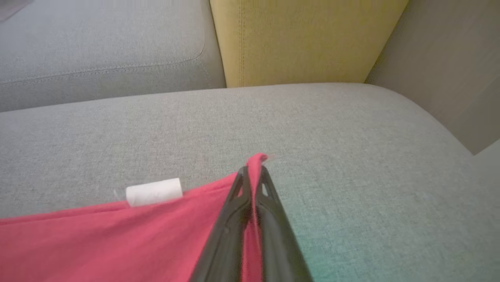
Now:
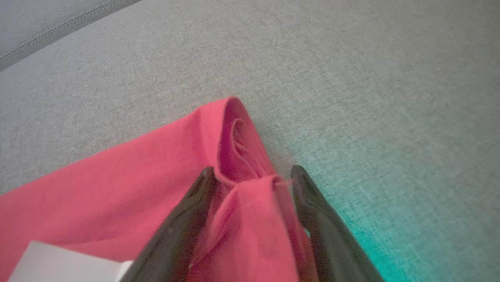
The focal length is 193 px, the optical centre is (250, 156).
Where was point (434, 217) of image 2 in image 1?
out of view
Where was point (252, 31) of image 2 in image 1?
[313, 219]
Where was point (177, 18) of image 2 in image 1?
[238, 161]
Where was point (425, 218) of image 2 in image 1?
out of view
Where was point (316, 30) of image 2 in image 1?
[376, 245]
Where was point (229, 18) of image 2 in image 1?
[290, 187]
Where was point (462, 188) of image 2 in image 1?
out of view
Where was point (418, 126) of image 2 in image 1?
out of view
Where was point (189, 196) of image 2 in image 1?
on the gripper
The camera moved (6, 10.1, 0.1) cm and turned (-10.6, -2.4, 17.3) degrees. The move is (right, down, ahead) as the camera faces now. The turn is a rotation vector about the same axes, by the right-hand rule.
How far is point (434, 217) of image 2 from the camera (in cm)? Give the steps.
Same point in image 1: out of view, so can't triangulate
Estimated depth ≈ 8.6 cm
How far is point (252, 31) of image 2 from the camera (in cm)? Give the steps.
Same point in image 1: (313, 219)
Lens distortion: small
With the camera's turn undone = (313, 219) rotated by (10.6, 2.4, -17.3) degrees = (330, 160)
Disparity in y = 160 - 31 = 129 px
Pixels from centre = 160 - 156 = 4 px
Depth = (focal length · move down - pixels from centre · move ahead) / disparity = (193 · 10.1 - 4 · 0.1) / 129 = (1949.3 - 0.4) / 129 = 1948.9 / 129 = 15.1 cm
